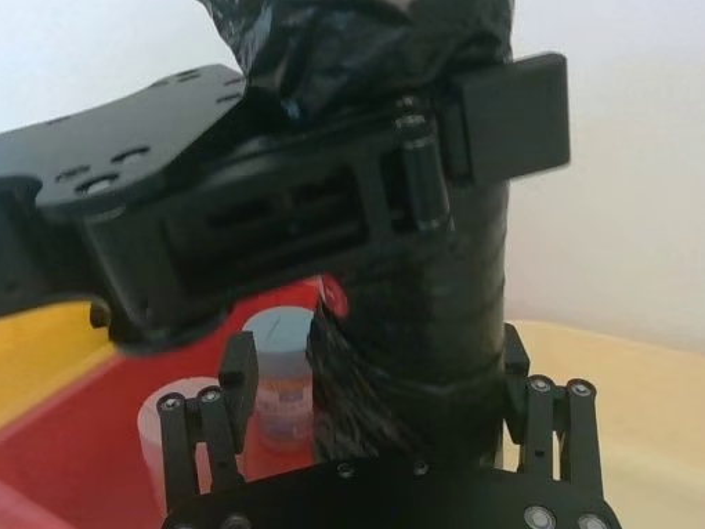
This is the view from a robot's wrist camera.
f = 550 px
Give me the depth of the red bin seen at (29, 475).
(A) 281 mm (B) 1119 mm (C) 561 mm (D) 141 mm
A
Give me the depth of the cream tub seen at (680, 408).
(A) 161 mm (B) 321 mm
B
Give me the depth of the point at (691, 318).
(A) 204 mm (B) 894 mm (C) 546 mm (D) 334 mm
D
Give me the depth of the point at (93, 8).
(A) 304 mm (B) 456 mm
B
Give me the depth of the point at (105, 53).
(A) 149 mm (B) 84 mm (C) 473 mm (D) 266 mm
C
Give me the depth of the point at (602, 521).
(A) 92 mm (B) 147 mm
A
